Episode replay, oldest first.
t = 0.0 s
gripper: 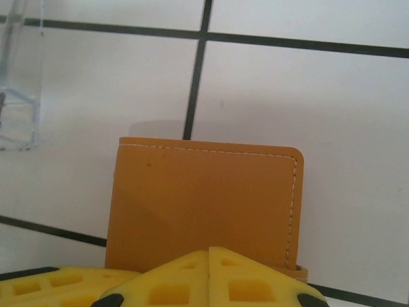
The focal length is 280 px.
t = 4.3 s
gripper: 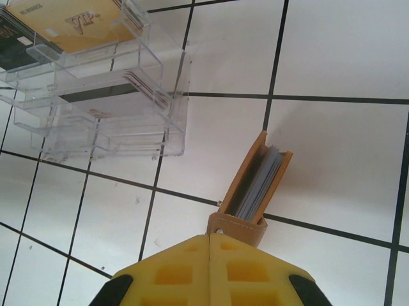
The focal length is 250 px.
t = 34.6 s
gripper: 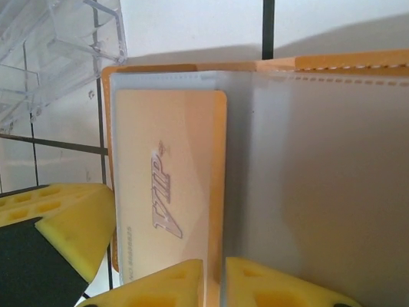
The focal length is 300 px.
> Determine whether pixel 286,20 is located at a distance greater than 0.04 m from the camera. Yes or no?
Yes.
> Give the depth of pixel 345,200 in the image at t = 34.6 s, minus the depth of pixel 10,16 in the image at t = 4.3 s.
-0.131 m.
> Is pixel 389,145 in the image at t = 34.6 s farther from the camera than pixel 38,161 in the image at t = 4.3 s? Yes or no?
No.
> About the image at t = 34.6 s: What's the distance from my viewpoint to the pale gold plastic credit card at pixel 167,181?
Roughly 0.105 m.
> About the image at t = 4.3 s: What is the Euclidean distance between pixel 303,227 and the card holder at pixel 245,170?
Roughly 0.082 m.
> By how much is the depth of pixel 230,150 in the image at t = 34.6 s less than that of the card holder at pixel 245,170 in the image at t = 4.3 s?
0.052 m.
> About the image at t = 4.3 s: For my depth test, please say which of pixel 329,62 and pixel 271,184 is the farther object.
Pixel 329,62.
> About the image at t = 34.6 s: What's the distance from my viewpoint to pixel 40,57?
Roughly 0.199 m.
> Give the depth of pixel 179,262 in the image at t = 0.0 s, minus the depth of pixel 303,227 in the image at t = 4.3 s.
-0.112 m.
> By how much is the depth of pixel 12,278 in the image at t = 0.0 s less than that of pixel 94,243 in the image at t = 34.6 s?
0.035 m.
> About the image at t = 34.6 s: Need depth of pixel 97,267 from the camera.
Roughly 0.130 m.
